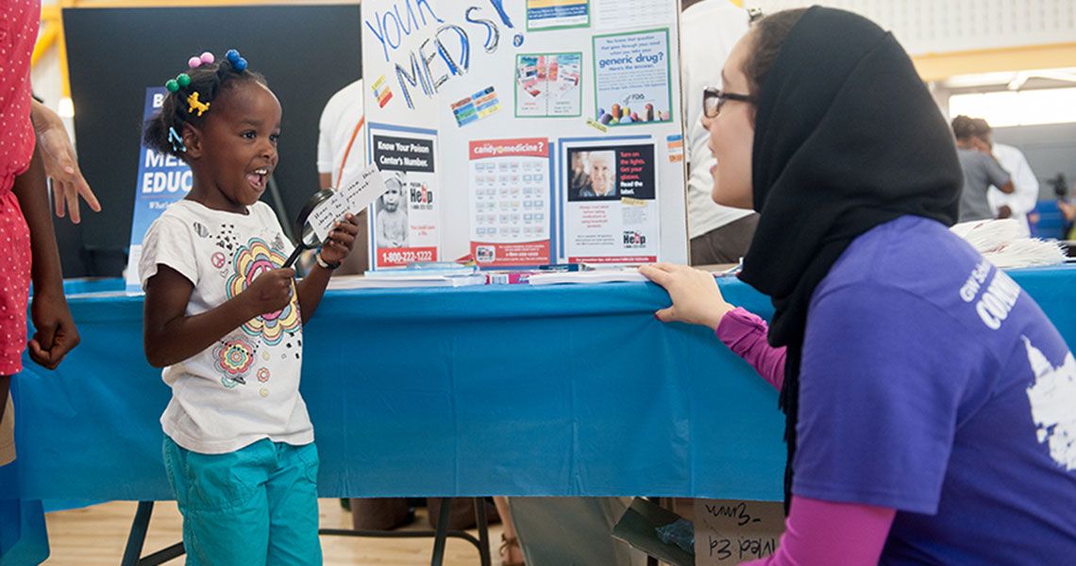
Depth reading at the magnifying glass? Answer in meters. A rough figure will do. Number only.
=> 2.4
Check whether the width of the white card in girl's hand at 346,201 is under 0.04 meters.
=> No
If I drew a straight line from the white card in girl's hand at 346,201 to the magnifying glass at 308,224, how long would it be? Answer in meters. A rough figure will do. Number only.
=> 0.1
